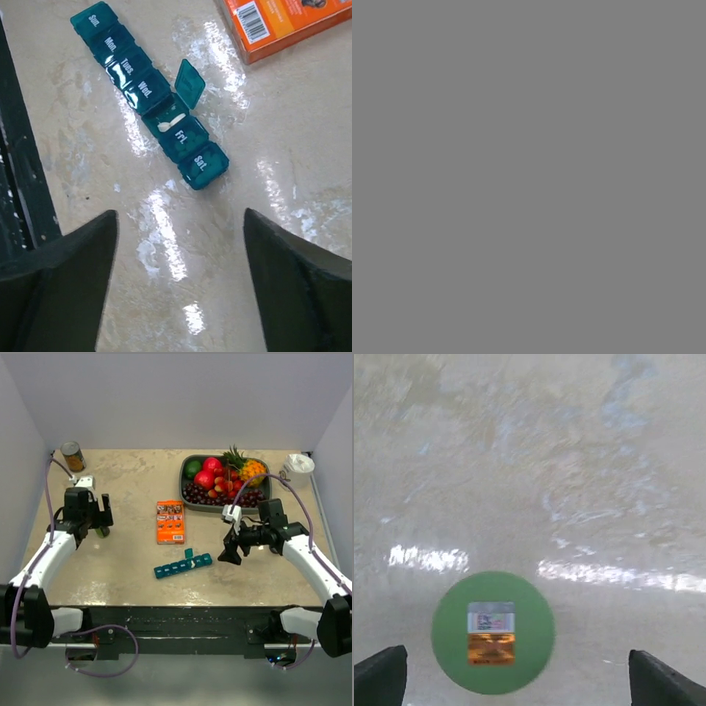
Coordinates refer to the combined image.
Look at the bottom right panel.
Q1. Tell me the sideways offset of the upright green bottle seen at (493,633) relative to the end effector. (Unit: millimetres)
A1. Something like 9 mm left.

Q2. If the hand keeps moving straight where it points, how far until the fingertips are level with the upright green bottle seen at (493,633) in millimetres?
A2. That'd be 12 mm.

